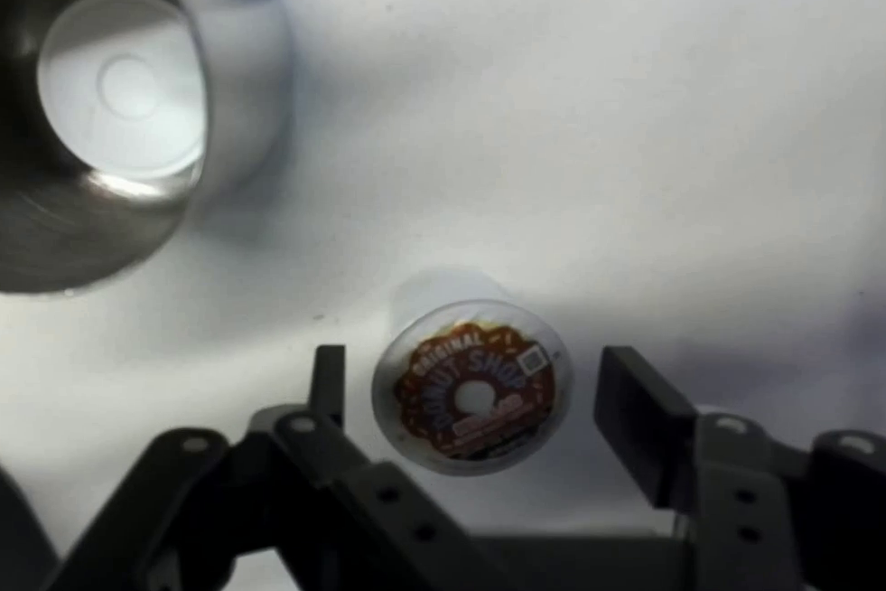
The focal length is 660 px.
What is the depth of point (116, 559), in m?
0.09
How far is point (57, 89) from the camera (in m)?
0.13
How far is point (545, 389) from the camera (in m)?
0.16
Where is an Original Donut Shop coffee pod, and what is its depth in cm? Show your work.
Position in the image: (474, 369)
Opposite edges: (386, 351), (567, 403)
Span in the image = √((567 - 386)² + (403 - 351)²) = 188 px
Real span ≈ 4.6 cm
Distance from the camera = focal length × real span / span in the image = 660 × 4.6 / 188 = 16.1 cm
